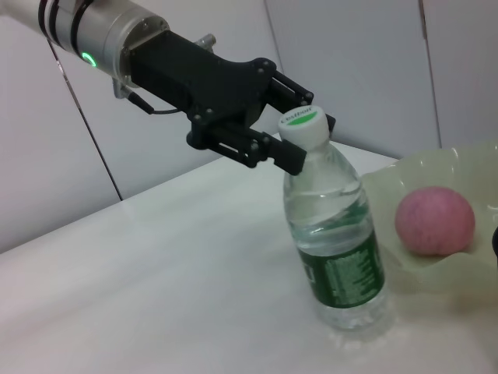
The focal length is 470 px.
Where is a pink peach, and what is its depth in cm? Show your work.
Position in the image: (434, 220)
Edges: (434, 186), (434, 255)
Size in pixels = 255 - 186 = 69 px
True size ~ 6.0 cm
Depth = focal length * true size / size in pixels = 470 * 6.0 / 69 = 40.9 cm
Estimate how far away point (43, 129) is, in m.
0.754
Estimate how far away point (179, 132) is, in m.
0.850
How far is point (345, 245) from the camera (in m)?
0.337
